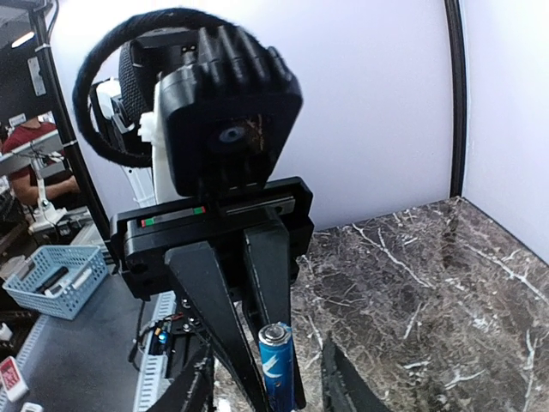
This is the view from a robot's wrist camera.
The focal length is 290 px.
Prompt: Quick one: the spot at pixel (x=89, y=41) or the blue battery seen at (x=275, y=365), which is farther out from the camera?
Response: The spot at pixel (x=89, y=41)

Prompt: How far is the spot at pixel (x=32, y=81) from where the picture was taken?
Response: Around 588 mm

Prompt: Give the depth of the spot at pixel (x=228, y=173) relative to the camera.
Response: Around 98 mm

